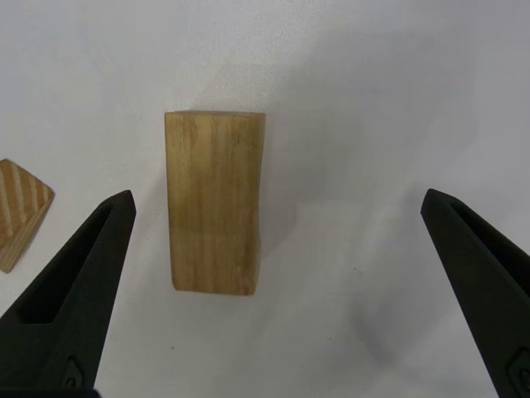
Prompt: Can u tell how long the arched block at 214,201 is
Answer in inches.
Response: 2.4 inches

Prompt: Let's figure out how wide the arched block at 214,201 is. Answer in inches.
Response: 1.2 inches

